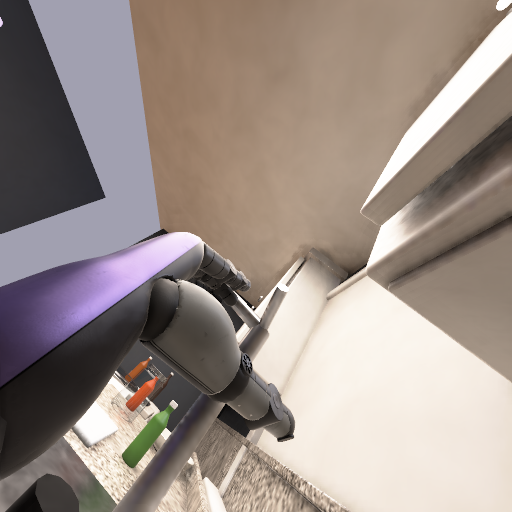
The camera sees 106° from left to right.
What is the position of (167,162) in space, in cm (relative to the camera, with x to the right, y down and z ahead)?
(-118.4, -125.1, 257.0)

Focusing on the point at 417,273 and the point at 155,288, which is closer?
the point at 155,288

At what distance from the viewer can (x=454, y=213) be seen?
0.24 meters

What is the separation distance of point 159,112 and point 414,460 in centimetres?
303.0

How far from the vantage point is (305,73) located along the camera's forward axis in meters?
1.24

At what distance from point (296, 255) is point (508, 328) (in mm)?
1913

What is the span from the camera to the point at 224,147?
1.91m

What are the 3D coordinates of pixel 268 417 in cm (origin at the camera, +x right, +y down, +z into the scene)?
(1.1, 14.0, 16.6)

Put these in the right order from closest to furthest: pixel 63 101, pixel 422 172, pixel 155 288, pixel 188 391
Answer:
pixel 155 288 < pixel 422 172 < pixel 188 391 < pixel 63 101

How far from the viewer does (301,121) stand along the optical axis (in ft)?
4.60

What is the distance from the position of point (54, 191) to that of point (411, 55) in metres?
5.60

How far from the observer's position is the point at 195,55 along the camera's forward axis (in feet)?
5.17

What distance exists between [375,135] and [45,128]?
4864mm

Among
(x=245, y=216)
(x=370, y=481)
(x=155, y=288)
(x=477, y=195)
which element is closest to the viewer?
(x=155, y=288)

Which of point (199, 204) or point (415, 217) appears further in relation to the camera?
point (199, 204)

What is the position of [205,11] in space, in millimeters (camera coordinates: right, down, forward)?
(-359, -1737, 1365)

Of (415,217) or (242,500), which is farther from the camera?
(242,500)

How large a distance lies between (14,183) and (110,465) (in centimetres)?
501.0

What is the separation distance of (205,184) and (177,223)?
50.11 inches

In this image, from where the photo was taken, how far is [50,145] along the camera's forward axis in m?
3.36

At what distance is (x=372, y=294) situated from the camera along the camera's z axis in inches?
40.53

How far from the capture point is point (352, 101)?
3.885 ft

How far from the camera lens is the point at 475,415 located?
0.36 meters
